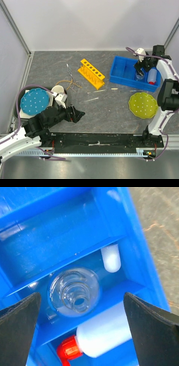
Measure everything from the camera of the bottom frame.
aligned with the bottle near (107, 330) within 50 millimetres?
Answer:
No
